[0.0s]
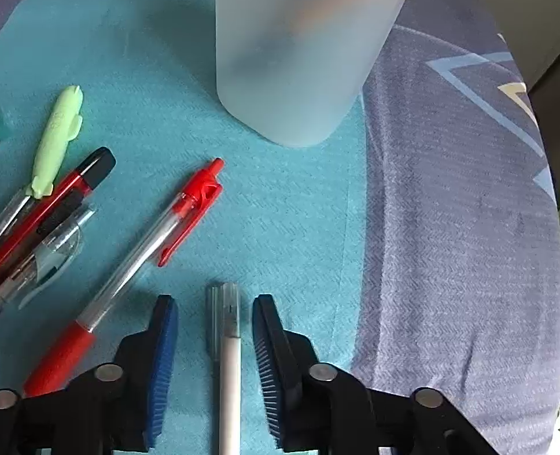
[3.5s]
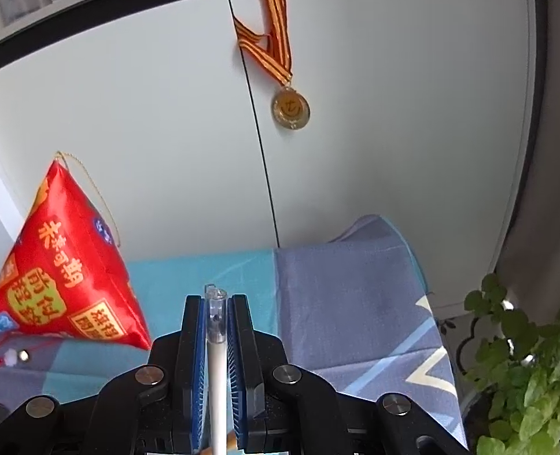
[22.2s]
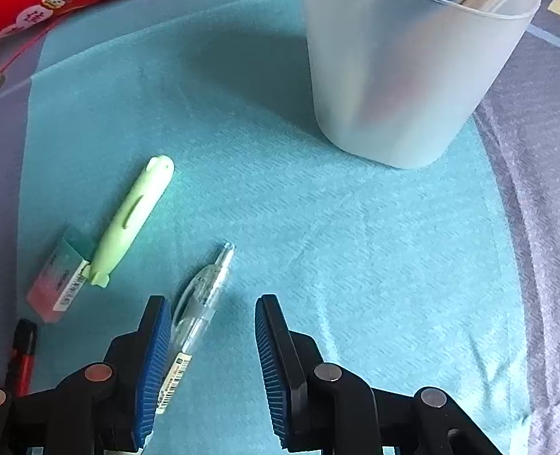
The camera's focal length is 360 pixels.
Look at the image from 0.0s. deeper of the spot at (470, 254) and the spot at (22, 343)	The spot at (470, 254)
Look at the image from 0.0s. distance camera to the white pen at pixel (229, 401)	11.8 cm
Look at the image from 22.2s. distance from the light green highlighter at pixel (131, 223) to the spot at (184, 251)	2.6 cm
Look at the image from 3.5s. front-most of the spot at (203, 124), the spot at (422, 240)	The spot at (203, 124)
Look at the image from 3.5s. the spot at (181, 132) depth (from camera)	55.2 cm
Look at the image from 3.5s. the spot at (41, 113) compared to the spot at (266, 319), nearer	The spot at (266, 319)
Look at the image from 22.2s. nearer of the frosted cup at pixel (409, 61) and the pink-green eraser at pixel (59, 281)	The frosted cup
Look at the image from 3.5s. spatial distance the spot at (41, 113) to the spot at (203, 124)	30.0 cm
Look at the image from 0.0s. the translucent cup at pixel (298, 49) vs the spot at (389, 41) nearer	The translucent cup at pixel (298, 49)
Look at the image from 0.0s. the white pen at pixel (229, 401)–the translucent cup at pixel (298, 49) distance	12.7 cm
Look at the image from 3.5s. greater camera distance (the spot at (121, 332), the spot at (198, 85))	The spot at (198, 85)
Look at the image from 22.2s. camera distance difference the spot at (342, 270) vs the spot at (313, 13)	5.4 cm
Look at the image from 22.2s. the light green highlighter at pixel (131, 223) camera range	14.5 cm
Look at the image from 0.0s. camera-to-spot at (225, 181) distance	15.4 cm
